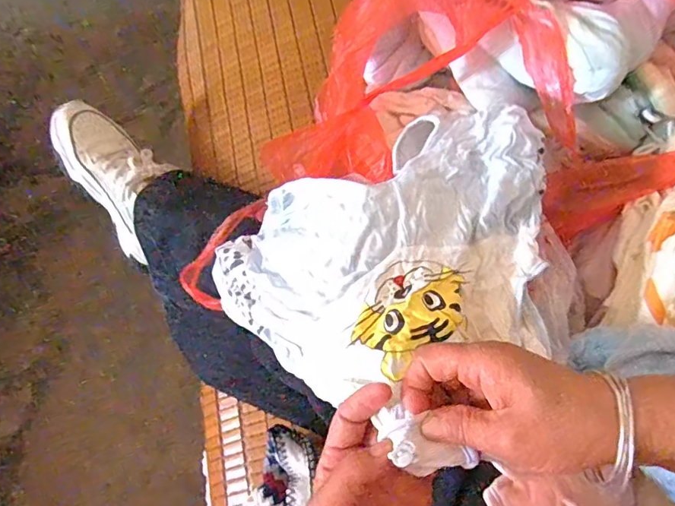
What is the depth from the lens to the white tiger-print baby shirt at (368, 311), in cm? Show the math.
Edges: (525, 111), (285, 370)
Real size parallel to the image plane ≈ 29.4 cm
Apparent size = √((525 - 285)² + (370 - 111)²) = 353 px
Focal length ≈ 500 px
Distance = focal length × real size / apparent size = 500 × 29.4 / 353 = 41.6 cm
